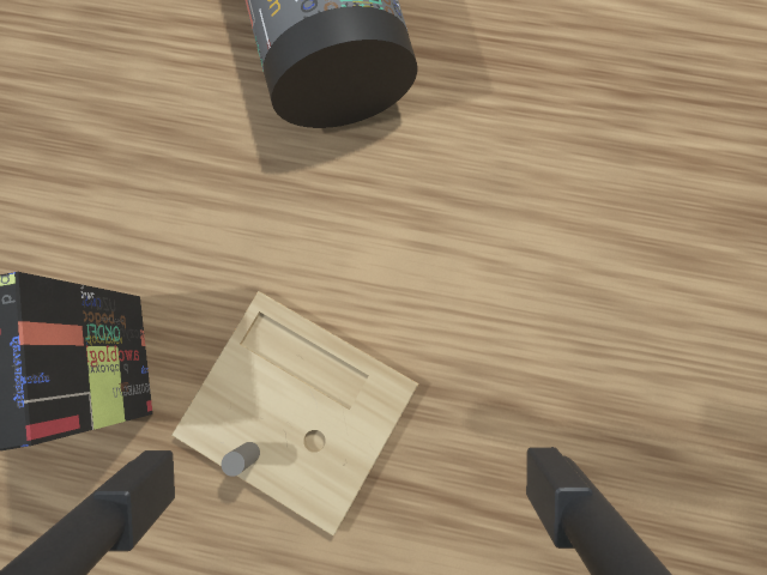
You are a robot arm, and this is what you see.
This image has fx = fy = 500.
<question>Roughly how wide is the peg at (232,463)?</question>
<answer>~1.0 cm</answer>
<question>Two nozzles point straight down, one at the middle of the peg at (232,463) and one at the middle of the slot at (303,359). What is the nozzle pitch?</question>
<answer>~5.1 cm</answer>
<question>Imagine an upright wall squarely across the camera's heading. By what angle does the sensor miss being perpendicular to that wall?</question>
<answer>~7 deg</answer>
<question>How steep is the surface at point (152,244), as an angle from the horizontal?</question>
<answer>~0 deg</answer>
